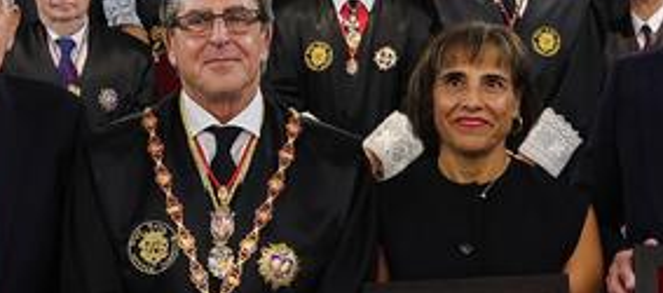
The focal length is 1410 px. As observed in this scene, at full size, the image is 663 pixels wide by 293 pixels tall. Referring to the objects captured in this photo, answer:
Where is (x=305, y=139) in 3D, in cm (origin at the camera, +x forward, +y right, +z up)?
(257, -5, 1)

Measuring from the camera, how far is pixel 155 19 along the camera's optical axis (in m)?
5.80

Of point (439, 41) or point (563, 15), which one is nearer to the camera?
point (439, 41)

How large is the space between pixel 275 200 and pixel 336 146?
0.52 ft

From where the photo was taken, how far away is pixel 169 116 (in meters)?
2.57

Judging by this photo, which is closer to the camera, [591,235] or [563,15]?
[591,235]

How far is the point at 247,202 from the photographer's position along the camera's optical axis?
8.19 ft

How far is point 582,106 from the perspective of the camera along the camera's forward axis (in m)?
4.76

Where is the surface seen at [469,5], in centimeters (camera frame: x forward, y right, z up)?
(496, 48, 49)

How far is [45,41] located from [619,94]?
240 centimetres

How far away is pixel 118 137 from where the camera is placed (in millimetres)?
2531

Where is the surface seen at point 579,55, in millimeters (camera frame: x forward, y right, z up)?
(4849, 838, 310)

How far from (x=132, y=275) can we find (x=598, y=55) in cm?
279

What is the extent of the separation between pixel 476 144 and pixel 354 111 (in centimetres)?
217

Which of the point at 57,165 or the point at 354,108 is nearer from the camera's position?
the point at 57,165

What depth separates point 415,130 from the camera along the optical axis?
2.74 m

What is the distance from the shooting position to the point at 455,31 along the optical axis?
8.94 ft

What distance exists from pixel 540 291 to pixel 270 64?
99.2 inches

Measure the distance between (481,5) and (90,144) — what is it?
2632mm

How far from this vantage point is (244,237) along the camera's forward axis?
247 centimetres

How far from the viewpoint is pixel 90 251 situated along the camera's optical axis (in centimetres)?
244
